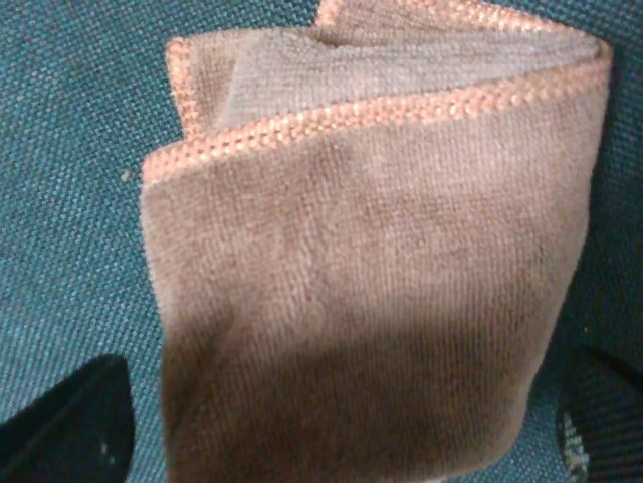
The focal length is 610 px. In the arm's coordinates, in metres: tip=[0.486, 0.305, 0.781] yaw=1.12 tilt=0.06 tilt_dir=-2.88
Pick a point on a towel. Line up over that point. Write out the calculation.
Towel: pixel (372, 282)
Where the gripper would land: (344, 393)
Gap right in the image ≈ 0.005 m
Gap up in the image ≈ 0.022 m
Image right, in the arm's axes = (cos(yaw), sin(yaw)) = (cos(1.12), sin(1.12)) = (0.436, 0.900)
Image up, in the arm's axes = (-sin(yaw), cos(yaw)) = (-0.900, 0.436)
Move = gap right × image right + gap up × image up = 0.005 × (0.436, 0.900) + 0.022 × (-0.900, 0.436) = (-0.018, 0.014) m
New position = tip + move = (0.486, 0.305) + (-0.018, 0.014) = (0.468, 0.319) m
Length of the move = √((-0.018)² + 0.014²) = 0.023 m
Lined up already (within 0.02 m)? 0.023 ≥ 0.02, so no
